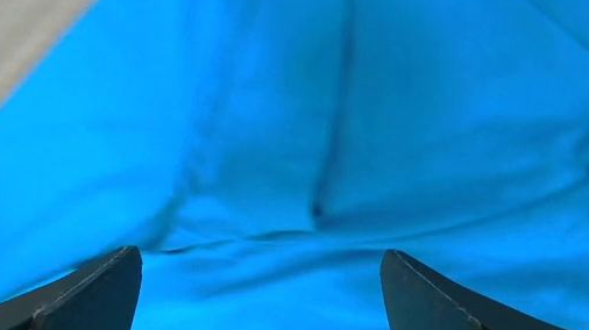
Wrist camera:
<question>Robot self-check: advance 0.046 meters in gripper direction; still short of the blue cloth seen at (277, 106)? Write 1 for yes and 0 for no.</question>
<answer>1</answer>
